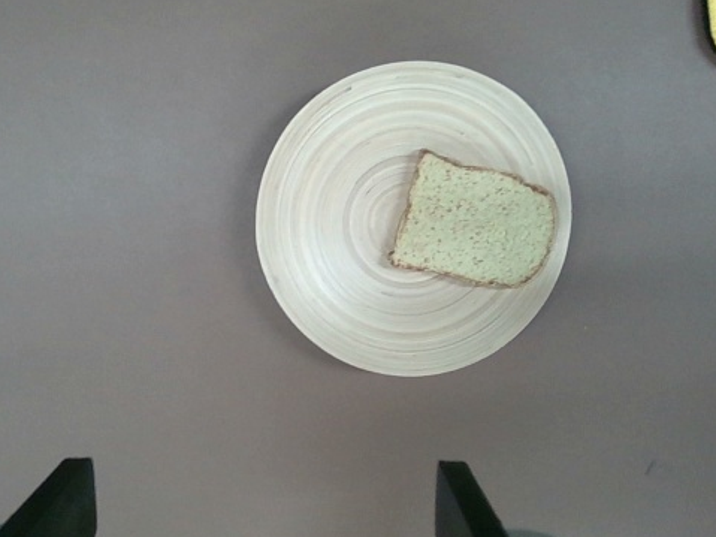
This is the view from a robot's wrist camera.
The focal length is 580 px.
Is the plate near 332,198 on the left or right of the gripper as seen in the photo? right
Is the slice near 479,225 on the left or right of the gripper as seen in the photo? right
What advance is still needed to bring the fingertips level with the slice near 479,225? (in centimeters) 40.2 centimeters
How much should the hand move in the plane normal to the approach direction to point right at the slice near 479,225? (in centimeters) right: 18.0 centimeters and up: 7.6 centimeters
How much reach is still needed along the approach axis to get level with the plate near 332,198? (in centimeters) 42.1 centimeters
